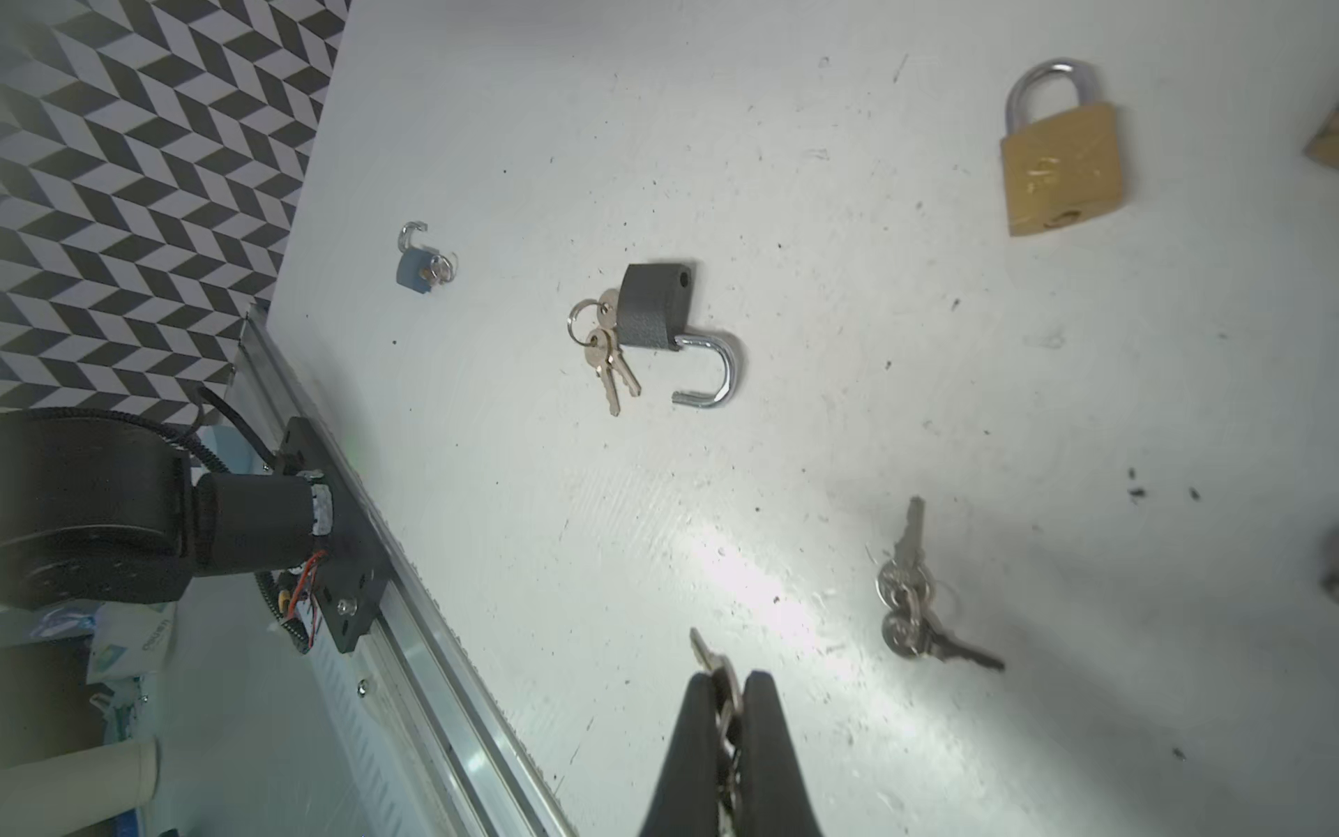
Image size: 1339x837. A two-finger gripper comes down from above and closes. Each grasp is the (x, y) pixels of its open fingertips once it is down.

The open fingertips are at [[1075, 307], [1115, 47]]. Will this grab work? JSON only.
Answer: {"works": true}

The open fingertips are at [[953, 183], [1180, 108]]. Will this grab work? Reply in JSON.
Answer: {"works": true}

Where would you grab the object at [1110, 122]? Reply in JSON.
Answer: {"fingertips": [[963, 209], [1175, 148]]}

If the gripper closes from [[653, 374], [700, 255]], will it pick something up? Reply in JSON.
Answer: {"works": true}

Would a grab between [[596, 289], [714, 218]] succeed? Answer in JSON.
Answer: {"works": false, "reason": "slips"}

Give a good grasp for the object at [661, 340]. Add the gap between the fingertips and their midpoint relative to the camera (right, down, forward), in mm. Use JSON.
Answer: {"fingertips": [[635, 387], [690, 231]], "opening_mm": 63, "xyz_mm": [-23, -50, 190]}

